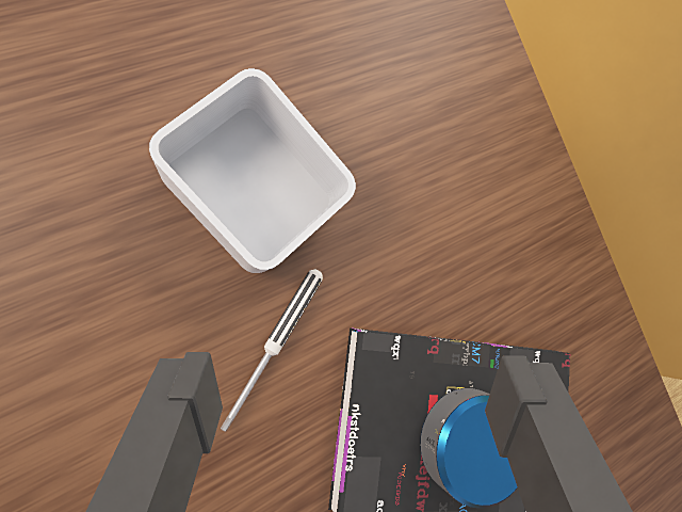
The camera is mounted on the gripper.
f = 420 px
Is the gripper more to the left than the book is?
(A) No
(B) Yes
Answer:
B
Is the gripper lined up with the bin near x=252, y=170 to within 4.5 cm?
(A) No
(B) Yes
Answer:
A
how far away is the can from the camera in this shot
(A) 17 cm
(B) 32 cm
Answer:
B
Ignoring left-right and up-down, how far ahead of the fingers along the tool axis is the book?
(A) 13 cm
(B) 6 cm
Answer:
A
How far does the hand need to go straight ahead to be even with the screwdriver?
(A) 16 cm
(B) 28 cm
Answer:
A
Please report the left/right offset of the can from the gripper.
(A) 9 cm to the right
(B) 9 cm to the left
Answer:
A
